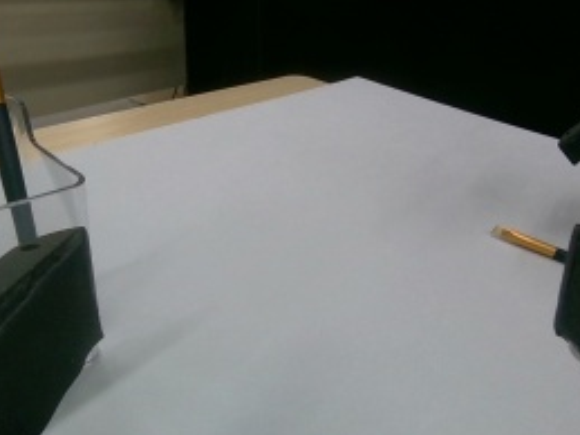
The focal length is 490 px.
1. quick check: the surface at (448, 72) or the standing pen at (1, 140) closer to cam?
The standing pen at (1, 140).
2. quick check: the surface at (462, 88) or the surface at (97, 196) closer to cam?
The surface at (97, 196).
3. quick check: the surface at (101, 61) or the surface at (285, 205) closer to cam?
The surface at (285, 205).
4. quick check: the surface at (59, 288) or the surface at (148, 30) closer to cam?
The surface at (59, 288).
5. Work out how far the surface at (148, 30) is from the standing pen at (1, 140).
179.1 centimeters.
6. need distance the surface at (462, 88) to the surface at (448, 72)
5.3 centimeters.
7. Find the distance between the surface at (285, 205) and the surface at (97, 196).
13.0 centimeters.
